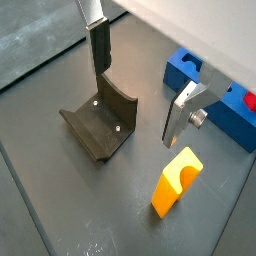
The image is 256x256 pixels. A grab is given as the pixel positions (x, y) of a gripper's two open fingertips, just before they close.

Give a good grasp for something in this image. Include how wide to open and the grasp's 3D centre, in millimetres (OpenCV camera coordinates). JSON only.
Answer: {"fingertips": [[149, 185], [203, 178]], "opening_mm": 79, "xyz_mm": [73, 58, 221]}

